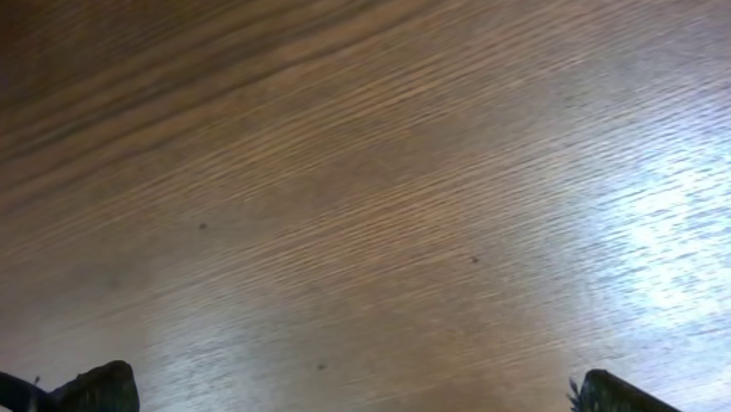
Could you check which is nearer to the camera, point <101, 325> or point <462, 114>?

Point <462, 114> is closer to the camera.

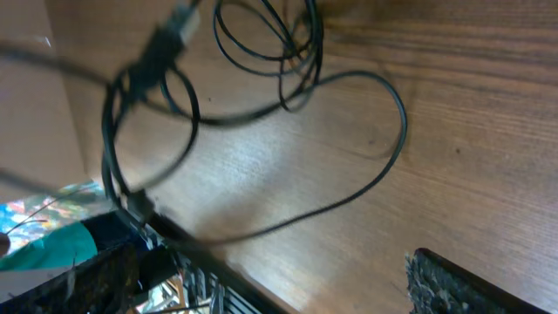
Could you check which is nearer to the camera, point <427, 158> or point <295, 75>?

Point <427, 158> is closer to the camera.

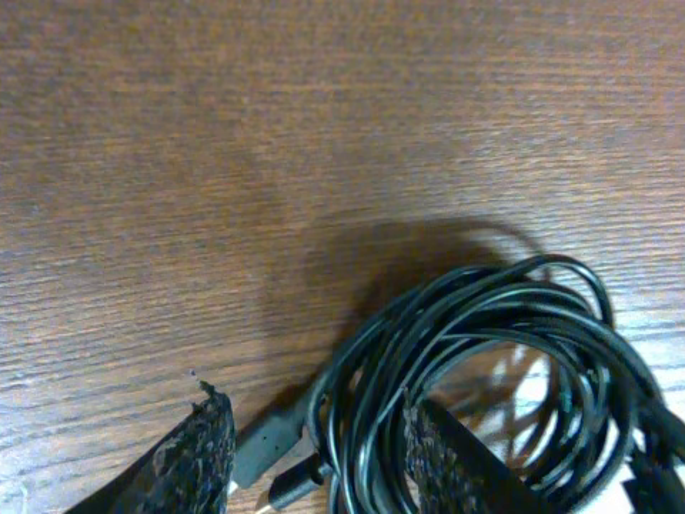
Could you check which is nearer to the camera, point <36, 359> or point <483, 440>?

Point <36, 359> is closer to the camera.

